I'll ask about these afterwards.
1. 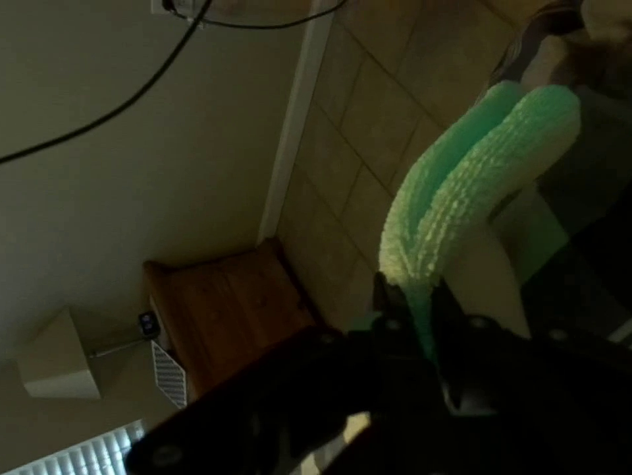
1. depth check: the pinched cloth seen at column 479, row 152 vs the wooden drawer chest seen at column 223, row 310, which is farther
the wooden drawer chest
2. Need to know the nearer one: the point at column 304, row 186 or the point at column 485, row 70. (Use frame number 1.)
the point at column 485, row 70
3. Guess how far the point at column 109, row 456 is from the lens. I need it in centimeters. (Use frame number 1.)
about 221 cm
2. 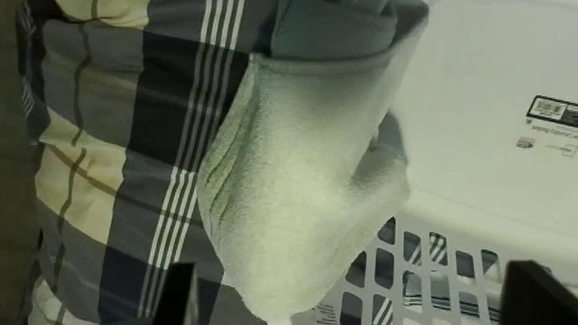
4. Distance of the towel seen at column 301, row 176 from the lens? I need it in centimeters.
about 38 cm
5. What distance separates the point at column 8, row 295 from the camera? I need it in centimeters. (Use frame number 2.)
about 180 cm
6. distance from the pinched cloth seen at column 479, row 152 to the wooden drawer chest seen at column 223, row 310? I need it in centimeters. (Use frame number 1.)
about 217 cm
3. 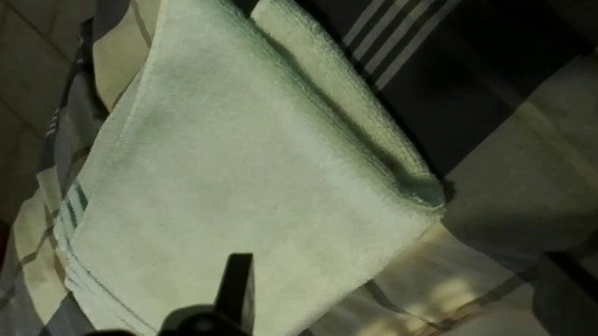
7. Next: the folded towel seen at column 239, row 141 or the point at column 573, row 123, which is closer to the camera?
the point at column 573, row 123
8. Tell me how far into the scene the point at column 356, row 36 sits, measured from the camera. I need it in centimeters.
about 32 cm
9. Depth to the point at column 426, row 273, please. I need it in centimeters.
about 34 cm
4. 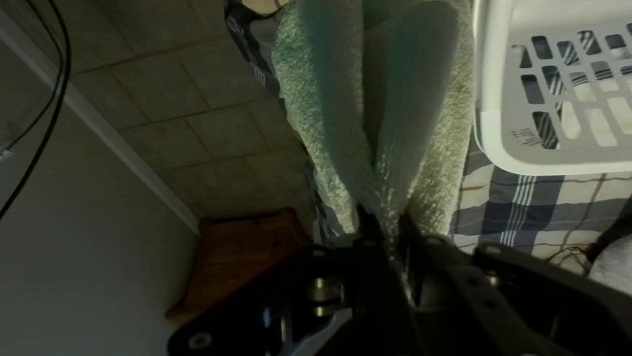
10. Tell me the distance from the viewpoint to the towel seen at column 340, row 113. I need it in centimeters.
about 16 cm
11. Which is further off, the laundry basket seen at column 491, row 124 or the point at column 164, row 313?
the point at column 164, row 313
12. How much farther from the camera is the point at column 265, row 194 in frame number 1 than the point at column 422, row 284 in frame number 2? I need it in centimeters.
175 cm
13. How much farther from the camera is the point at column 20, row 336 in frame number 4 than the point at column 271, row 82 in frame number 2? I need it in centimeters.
95 cm
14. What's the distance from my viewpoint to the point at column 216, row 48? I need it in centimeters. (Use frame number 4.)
about 146 cm
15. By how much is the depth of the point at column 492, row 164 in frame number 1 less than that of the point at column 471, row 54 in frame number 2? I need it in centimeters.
43 cm
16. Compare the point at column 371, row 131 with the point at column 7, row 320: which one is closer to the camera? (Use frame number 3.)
the point at column 371, row 131
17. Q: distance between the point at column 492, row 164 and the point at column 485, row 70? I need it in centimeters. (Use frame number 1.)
about 118 cm
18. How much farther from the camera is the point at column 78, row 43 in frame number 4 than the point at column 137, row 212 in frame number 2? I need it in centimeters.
77 cm
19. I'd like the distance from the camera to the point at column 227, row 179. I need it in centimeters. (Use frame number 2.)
about 44 cm
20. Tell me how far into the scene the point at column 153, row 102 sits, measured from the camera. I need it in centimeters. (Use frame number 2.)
about 63 cm
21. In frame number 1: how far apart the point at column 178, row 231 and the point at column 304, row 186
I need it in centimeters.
about 61 cm
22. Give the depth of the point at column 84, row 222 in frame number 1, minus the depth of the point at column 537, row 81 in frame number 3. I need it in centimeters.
163 cm
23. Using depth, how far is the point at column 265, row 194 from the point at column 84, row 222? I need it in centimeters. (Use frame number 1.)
about 80 cm
